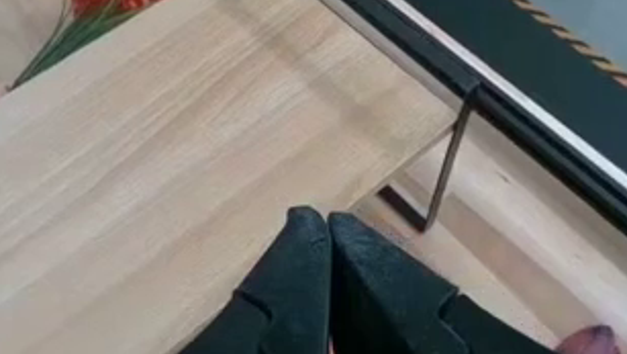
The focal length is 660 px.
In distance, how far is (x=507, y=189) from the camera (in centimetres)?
52.5

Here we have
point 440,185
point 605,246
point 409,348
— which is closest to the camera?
point 409,348

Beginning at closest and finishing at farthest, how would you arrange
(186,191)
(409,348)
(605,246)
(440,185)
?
1. (409,348)
2. (186,191)
3. (440,185)
4. (605,246)

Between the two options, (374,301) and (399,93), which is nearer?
(374,301)

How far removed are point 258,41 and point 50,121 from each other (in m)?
0.138

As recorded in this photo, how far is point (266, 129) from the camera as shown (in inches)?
15.11

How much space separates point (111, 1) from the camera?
0.594m

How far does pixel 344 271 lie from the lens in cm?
8.6

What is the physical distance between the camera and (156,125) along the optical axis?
0.386 m

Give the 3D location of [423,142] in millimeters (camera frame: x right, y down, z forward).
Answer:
(62, -20, 379)

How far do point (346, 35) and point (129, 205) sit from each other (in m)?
0.171

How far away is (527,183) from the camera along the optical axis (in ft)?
1.725

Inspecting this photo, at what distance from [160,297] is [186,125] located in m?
0.104

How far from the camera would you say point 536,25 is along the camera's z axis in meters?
1.775

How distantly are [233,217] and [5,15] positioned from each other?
418 millimetres

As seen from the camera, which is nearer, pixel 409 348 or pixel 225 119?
pixel 409 348

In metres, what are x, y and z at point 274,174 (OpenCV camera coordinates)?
(-0.022, -0.002, 0.369)

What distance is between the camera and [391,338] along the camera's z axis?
0.069 metres

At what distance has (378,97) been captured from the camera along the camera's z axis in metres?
0.394

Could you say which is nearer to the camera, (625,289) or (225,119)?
(225,119)

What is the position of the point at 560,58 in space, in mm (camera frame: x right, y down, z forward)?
(637, -309, 1725)

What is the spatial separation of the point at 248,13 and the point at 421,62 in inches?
4.65
